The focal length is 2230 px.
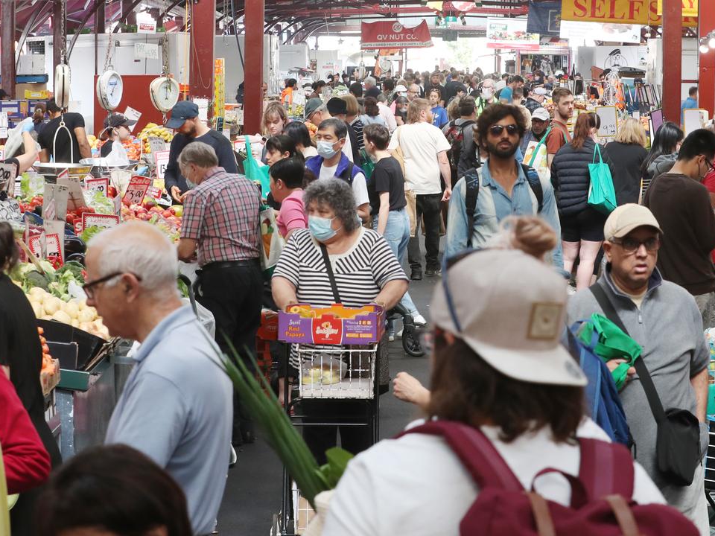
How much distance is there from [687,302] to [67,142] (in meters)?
17.7

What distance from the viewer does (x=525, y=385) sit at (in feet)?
10.9

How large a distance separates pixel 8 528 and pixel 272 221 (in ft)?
26.4

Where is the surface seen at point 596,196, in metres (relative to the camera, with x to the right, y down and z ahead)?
(1.80, -0.54, 16.78)

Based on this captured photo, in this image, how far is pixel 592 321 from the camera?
698cm

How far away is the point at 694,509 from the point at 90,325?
517cm

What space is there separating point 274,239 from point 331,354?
3405 mm

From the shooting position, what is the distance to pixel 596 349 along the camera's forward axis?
6979 millimetres

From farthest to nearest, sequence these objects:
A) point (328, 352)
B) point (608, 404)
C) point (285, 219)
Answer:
point (285, 219), point (328, 352), point (608, 404)

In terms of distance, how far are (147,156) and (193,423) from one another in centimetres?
2074

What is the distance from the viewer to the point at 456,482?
3.26m

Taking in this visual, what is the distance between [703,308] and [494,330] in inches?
353

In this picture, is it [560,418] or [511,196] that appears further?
[511,196]

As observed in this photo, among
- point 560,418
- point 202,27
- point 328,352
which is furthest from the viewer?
point 202,27

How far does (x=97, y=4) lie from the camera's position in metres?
53.5

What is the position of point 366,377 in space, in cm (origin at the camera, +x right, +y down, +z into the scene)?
(4, 50, 1022)

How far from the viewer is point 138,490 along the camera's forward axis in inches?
137

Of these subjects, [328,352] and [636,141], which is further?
[636,141]

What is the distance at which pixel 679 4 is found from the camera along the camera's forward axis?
33226mm

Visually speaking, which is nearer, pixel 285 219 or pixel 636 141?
pixel 285 219

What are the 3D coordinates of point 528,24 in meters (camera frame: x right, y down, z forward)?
(5.34, -7.62, 69.72)

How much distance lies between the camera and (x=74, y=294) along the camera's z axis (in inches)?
495

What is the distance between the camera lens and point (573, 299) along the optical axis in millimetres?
7452
